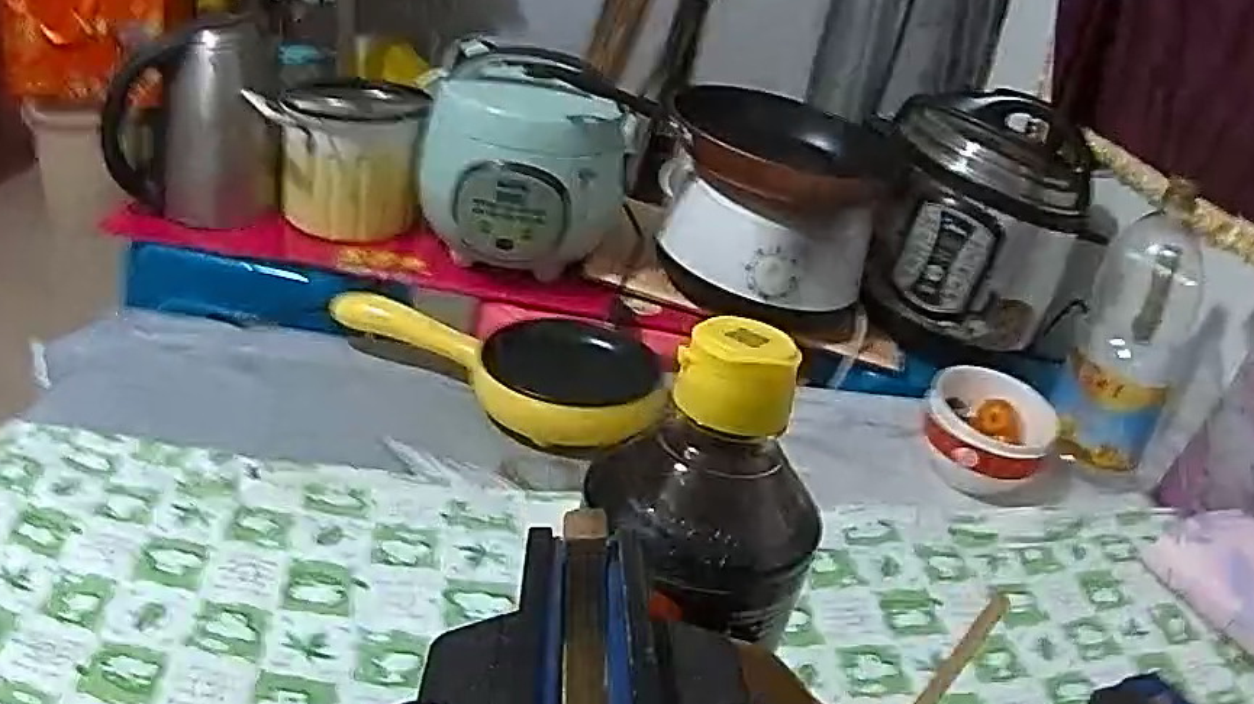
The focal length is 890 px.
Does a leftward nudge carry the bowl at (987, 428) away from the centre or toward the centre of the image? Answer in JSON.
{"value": "toward the centre"}
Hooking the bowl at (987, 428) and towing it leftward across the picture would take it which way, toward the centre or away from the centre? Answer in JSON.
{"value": "toward the centre"}
